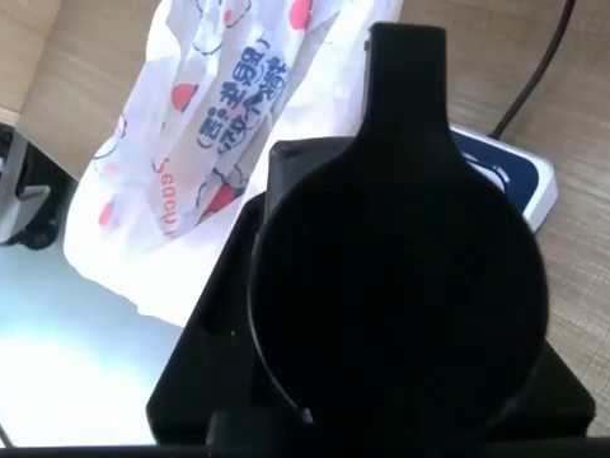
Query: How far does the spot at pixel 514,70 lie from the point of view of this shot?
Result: 271 mm.
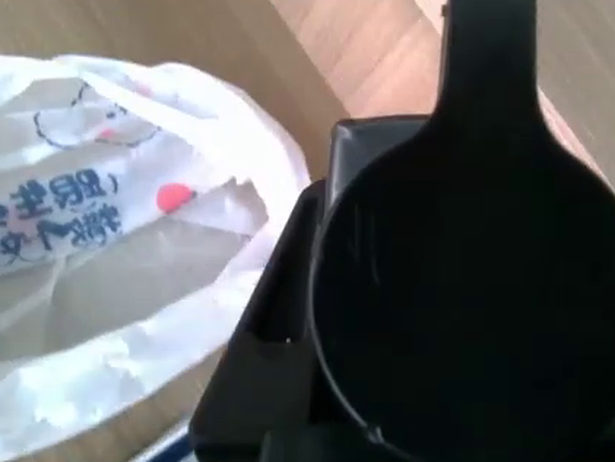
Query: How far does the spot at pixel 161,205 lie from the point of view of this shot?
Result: 388 mm.
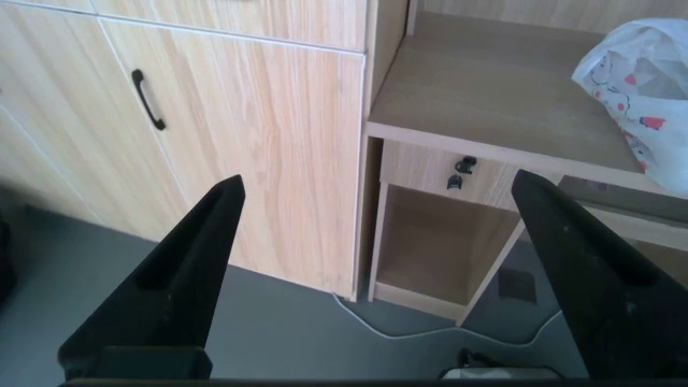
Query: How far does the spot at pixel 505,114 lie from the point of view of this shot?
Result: 556 mm.
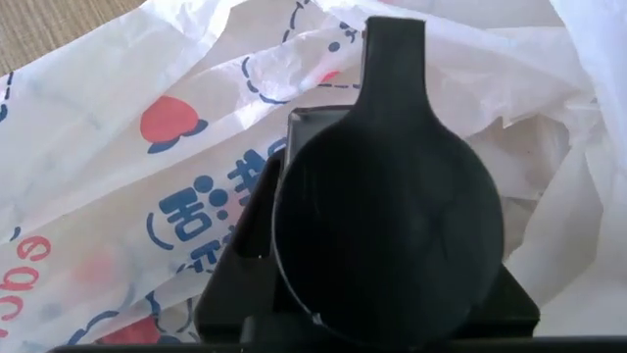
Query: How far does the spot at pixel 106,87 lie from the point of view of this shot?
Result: 141 mm.
